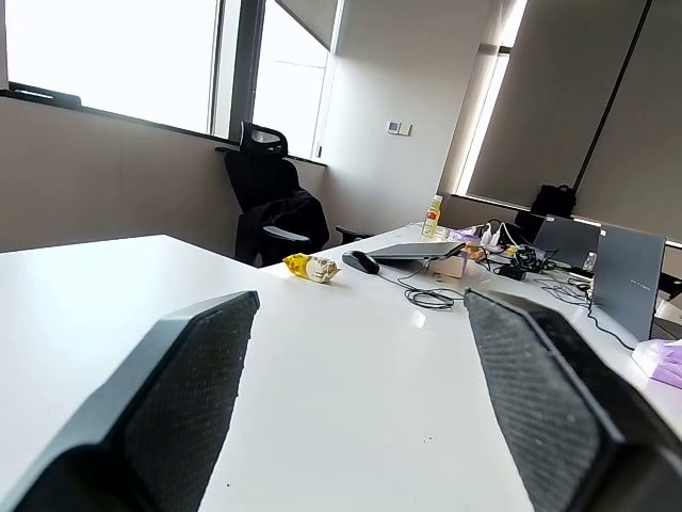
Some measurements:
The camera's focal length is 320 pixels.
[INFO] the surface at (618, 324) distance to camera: 31 inches
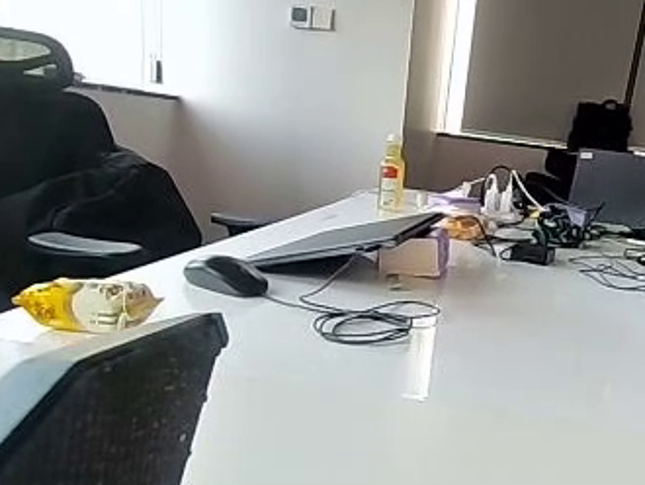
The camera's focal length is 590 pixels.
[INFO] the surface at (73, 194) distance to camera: 58 inches
